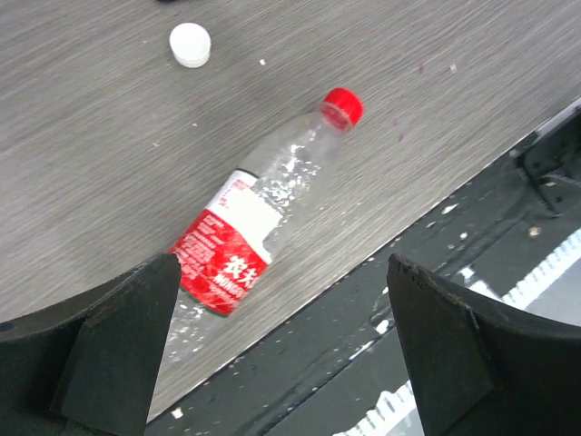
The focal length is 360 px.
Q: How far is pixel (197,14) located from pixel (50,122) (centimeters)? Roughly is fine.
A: 15
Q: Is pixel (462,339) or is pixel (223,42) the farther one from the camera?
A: pixel (223,42)
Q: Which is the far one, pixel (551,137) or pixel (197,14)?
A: pixel (551,137)
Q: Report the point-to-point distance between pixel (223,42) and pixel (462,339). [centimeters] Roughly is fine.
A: 30
